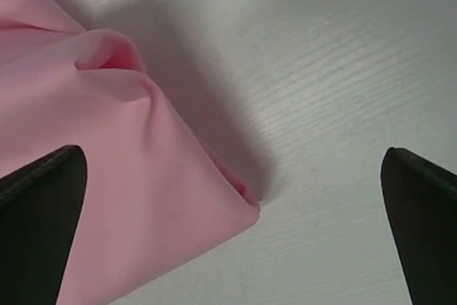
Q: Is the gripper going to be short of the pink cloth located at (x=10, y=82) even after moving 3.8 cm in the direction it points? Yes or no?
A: yes
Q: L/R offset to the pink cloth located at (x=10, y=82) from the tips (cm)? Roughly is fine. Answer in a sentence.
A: Seen from the wrist camera, the pink cloth located at (x=10, y=82) is offset from the fingertips by 9 cm left.
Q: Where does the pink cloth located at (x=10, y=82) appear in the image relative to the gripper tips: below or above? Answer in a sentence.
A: The pink cloth located at (x=10, y=82) appears above the gripper tips in the image.
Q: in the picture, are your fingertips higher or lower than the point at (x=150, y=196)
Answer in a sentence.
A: The fingertips are higher in the picture.
